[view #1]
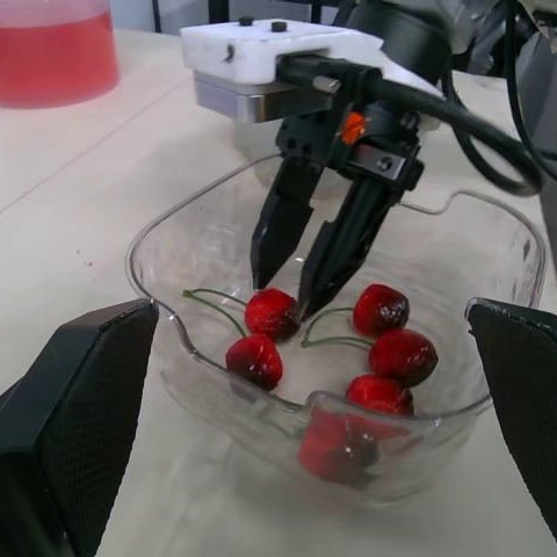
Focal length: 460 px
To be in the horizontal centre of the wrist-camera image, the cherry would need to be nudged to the left.
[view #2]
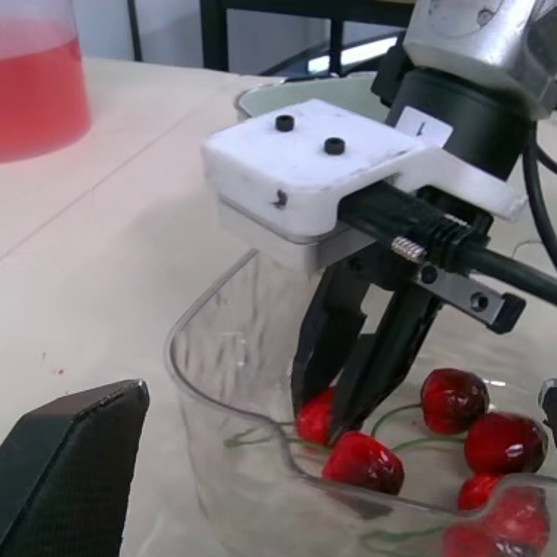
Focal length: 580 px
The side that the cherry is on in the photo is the right.
